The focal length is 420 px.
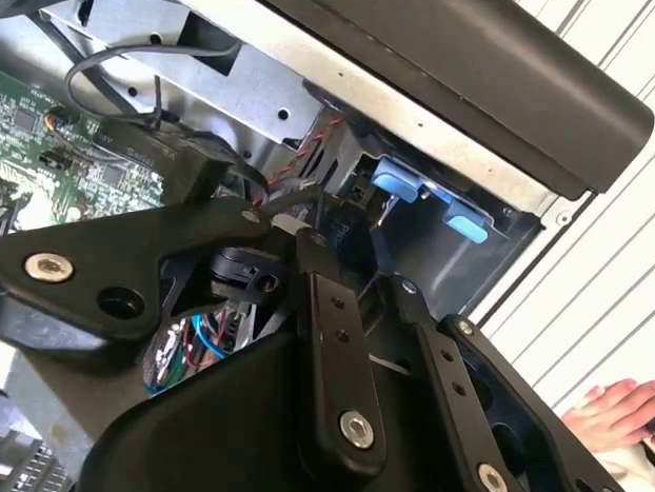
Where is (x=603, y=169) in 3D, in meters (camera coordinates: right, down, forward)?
(0.088, -0.024, 0.131)

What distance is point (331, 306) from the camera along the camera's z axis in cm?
9.3

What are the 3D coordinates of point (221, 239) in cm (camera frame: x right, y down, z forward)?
(-2.5, -0.2, 9.8)

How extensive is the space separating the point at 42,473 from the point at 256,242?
15.39 inches

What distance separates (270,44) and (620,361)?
0.45 meters

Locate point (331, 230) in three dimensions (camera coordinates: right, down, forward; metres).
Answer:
(0.001, -0.006, 0.147)

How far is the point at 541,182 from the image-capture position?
13.4 centimetres

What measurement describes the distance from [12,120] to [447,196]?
27.5cm

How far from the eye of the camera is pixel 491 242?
16.6 cm

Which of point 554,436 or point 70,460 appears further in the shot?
point 554,436

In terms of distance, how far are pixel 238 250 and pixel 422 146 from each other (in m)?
0.07

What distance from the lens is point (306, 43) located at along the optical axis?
11.4cm

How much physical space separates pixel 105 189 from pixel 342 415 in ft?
0.90

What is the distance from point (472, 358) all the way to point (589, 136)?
7.9cm

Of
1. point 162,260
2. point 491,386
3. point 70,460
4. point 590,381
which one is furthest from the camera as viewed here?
point 590,381

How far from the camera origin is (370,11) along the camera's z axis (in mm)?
112

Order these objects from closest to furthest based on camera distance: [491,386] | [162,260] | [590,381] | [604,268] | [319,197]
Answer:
1. [162,260]
2. [491,386]
3. [319,197]
4. [604,268]
5. [590,381]

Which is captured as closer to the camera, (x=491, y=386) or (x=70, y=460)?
(x=70, y=460)

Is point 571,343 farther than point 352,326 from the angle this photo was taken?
Yes

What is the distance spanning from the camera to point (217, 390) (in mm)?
70

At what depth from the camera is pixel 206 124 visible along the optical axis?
0.28 metres

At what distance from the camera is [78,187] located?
282 mm

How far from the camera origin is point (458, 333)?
0.375 feet
